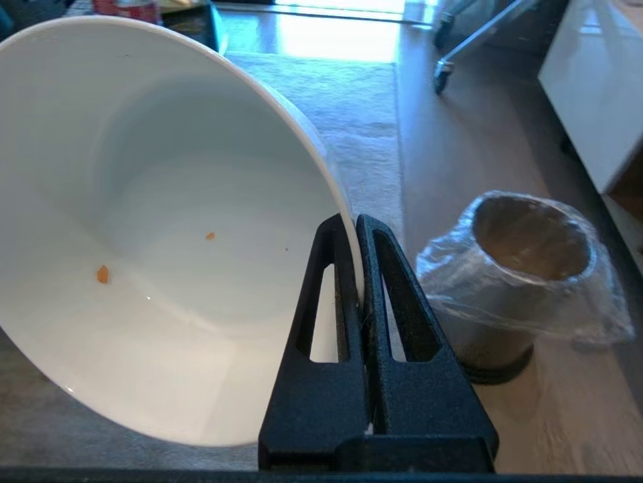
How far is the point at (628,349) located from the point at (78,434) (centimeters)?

107.7 centimeters

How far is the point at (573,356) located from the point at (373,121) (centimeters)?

89.5 centimeters

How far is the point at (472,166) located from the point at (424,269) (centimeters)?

70.7 centimeters

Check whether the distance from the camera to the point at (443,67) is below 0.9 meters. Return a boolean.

false

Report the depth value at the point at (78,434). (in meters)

0.739 meters

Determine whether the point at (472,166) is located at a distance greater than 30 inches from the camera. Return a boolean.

true

